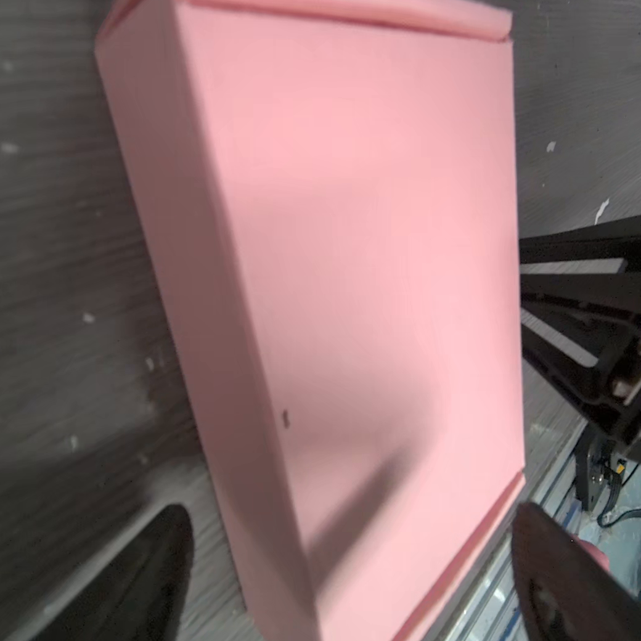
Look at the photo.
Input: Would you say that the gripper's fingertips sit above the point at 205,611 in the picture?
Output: yes
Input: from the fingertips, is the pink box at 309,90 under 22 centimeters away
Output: yes
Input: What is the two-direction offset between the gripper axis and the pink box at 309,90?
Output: left 0.6 centimeters; up 8.5 centimeters
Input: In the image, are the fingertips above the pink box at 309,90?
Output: no
